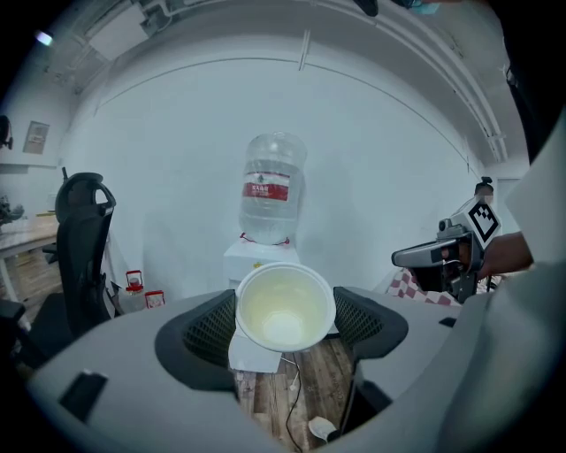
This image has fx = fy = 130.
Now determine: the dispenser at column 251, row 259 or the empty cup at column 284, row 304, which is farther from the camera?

the dispenser

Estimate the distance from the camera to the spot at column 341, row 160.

approximately 71.8 centimeters

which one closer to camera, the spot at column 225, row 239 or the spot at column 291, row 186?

the spot at column 291, row 186

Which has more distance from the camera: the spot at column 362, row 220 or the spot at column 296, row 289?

the spot at column 362, row 220

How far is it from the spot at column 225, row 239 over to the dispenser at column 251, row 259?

approximately 34.5 centimeters

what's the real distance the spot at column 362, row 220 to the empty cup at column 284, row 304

approximately 85.3 centimeters

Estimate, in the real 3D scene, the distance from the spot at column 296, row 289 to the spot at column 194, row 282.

approximately 95.5 centimeters

